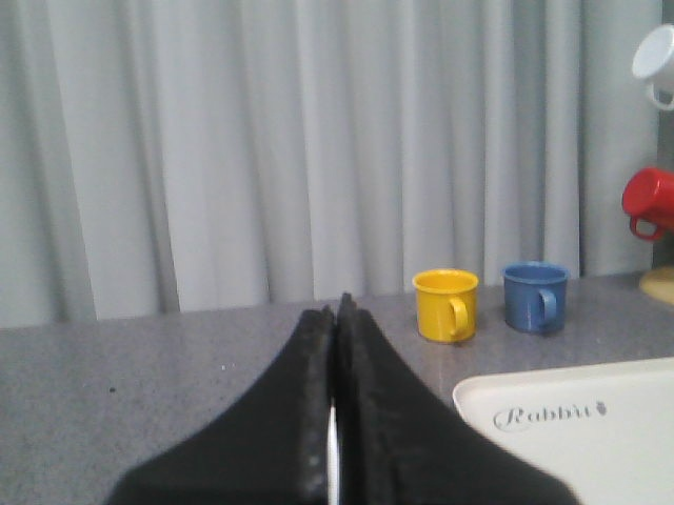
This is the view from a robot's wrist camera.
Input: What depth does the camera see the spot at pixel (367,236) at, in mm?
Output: 759 millimetres
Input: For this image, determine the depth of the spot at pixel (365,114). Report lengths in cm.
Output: 72.1 centimetres
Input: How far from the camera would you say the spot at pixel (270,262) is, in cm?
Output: 76.2 centimetres
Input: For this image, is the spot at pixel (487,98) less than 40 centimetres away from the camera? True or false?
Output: false
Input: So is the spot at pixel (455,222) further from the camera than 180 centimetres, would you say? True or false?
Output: false
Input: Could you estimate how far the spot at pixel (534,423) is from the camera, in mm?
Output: 436 millimetres
